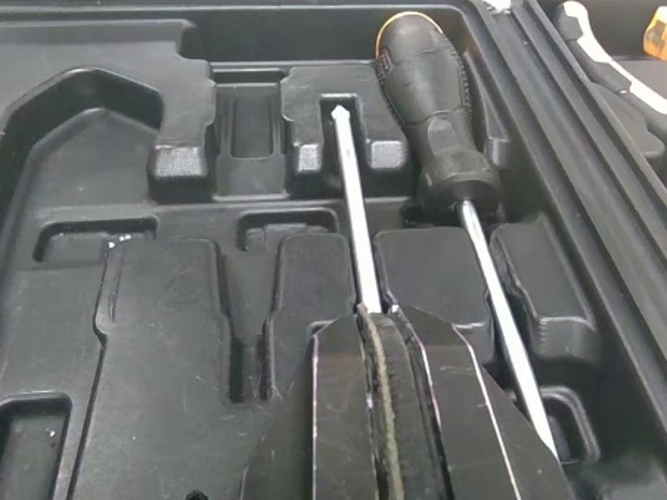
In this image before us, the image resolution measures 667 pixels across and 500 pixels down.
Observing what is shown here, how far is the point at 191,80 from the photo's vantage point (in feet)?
0.559

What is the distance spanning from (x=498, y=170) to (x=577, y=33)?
63 millimetres

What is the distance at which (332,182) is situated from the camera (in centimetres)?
15.5

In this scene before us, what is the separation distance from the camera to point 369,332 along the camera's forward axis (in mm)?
95

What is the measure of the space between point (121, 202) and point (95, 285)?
0.093 ft

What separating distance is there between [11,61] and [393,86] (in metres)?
0.113

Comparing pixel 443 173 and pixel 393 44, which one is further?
pixel 393 44

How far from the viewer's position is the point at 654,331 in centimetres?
10.7

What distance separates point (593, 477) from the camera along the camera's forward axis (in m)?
0.097

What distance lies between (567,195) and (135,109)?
0.123m

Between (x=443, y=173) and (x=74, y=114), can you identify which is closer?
(x=443, y=173)

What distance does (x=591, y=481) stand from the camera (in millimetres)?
96

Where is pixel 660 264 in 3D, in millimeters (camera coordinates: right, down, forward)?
(69, 3, 120)

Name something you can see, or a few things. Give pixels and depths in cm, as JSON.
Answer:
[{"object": "thin screwdriver", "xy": [354, 205], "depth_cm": 14.2}]

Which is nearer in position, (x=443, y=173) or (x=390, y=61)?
(x=443, y=173)

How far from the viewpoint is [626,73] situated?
0.167 meters

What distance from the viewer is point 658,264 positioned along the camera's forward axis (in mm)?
120

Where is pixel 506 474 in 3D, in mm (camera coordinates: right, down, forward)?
(19, 25, 62)
